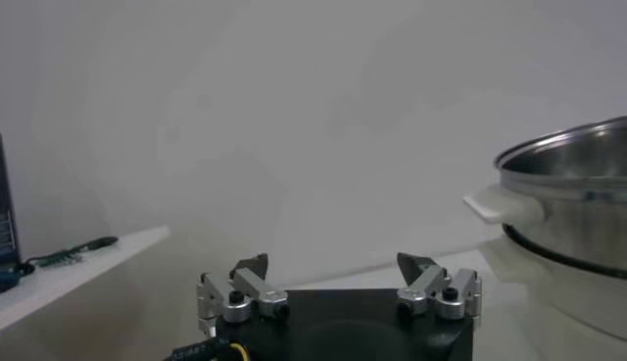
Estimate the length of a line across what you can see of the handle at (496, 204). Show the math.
True span ≈ 7.4 cm
Opposite edges: (464, 203), (541, 206)
Span in pixels = √((541 - 464)² + (206 - 203)²) = 77 px
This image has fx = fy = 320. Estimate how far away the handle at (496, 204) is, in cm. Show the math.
Distance from the camera = focal length × true span / span in pixels = 320 × 7.4 / 77 = 30.8 cm
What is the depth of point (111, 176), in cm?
72.2
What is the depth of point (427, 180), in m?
0.635
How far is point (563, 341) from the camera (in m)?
0.287
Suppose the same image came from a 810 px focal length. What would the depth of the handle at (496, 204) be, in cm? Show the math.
Distance from the camera = focal length × true span / span in pixels = 810 × 7.4 / 77 = 77.8 cm
